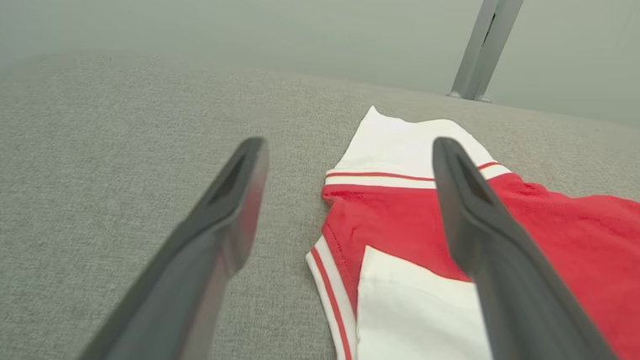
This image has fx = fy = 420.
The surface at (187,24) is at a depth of 73.4 centimetres.
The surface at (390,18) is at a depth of 73.6 centimetres.
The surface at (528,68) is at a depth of 81.3 centimetres.
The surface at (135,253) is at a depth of 24.6 centimetres.
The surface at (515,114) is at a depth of 49.2 centimetres.
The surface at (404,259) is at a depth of 25.6 centimetres.
